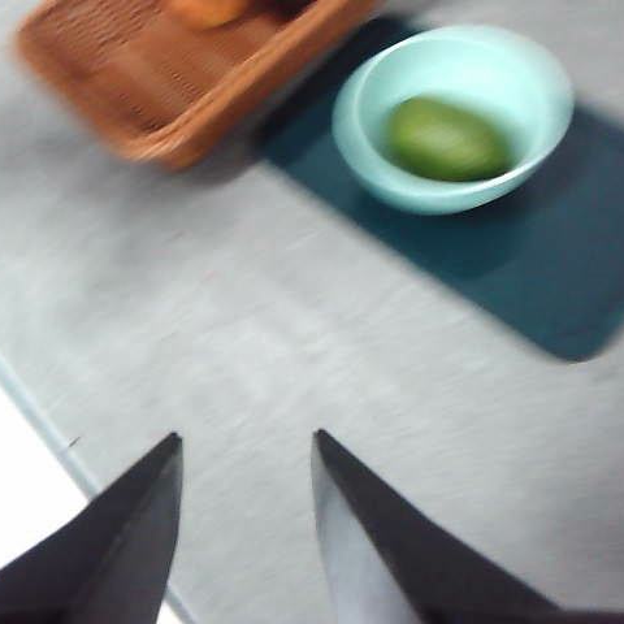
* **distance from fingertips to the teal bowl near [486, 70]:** 13 in
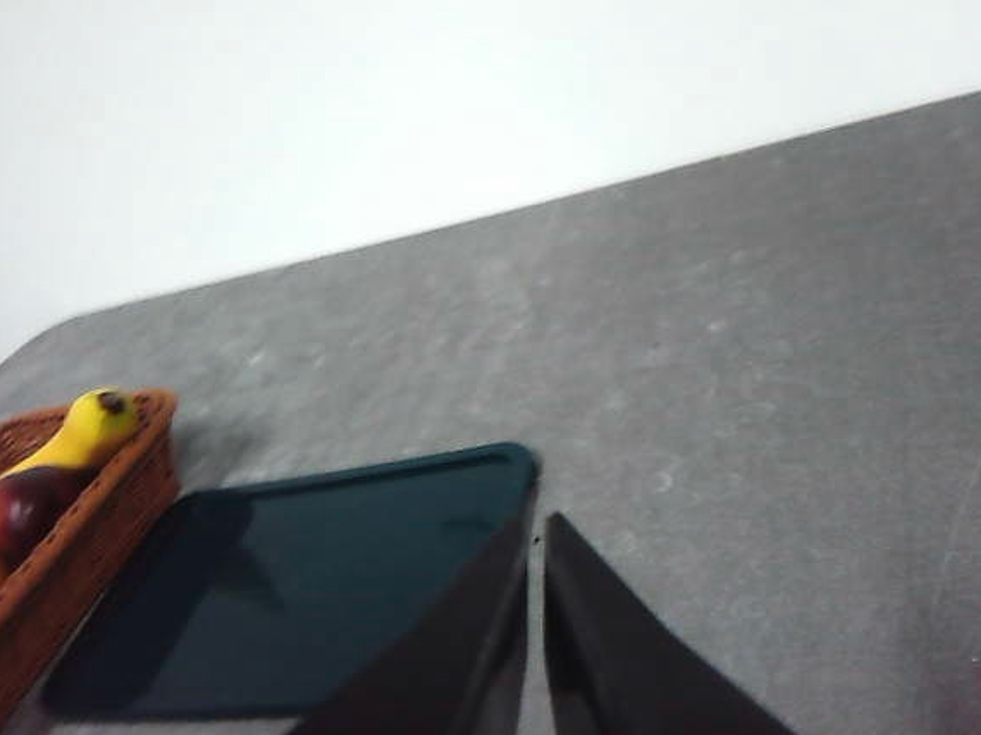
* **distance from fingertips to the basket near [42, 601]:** 17 in
